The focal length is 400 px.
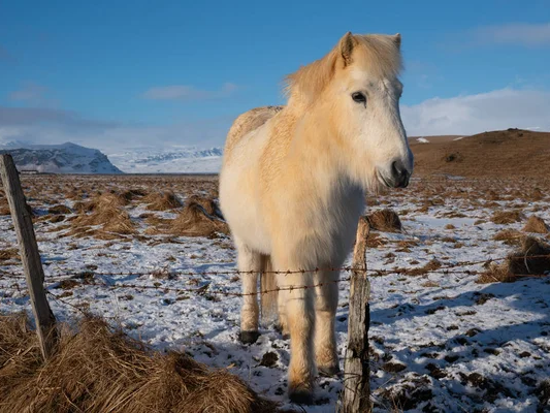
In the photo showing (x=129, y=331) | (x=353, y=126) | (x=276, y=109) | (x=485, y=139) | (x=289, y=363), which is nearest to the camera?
(x=353, y=126)

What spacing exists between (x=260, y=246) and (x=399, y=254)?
16.2 feet

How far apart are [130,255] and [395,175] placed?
22.2ft

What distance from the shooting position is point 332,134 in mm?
3232

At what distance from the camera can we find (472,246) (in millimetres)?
8824

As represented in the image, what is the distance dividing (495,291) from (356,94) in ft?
14.0

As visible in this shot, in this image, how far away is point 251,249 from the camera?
488cm

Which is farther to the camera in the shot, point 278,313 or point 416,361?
point 278,313

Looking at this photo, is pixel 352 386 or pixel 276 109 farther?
pixel 276 109

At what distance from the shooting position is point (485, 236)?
9736 mm

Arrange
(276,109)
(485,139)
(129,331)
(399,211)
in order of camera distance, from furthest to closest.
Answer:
(485,139)
(399,211)
(276,109)
(129,331)

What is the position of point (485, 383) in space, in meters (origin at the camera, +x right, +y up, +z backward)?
(1.91, -1.60, -3.55)

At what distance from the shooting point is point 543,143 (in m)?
53.9

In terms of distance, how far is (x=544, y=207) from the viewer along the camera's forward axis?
1537 centimetres

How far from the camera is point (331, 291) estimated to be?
3.83 metres

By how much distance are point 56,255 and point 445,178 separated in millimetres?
39369

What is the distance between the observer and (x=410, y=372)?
3.80 metres

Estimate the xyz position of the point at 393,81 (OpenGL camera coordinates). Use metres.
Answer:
(0.93, 0.99, -3.09)

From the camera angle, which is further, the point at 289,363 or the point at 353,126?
the point at 289,363

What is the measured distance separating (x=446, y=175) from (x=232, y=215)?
153ft

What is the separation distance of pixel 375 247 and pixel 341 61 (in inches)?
255

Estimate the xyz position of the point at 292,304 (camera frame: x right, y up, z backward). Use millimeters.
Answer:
(152, -836, -3396)

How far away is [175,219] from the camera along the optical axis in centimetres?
1174
